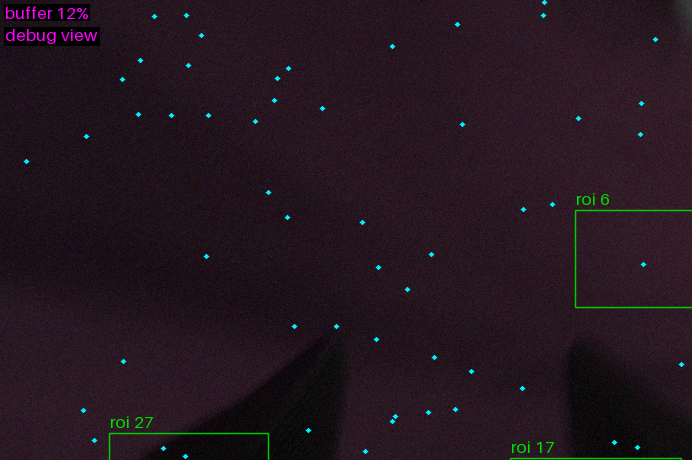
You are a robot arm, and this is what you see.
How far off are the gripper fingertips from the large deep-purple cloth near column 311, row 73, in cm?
7.5 centimeters
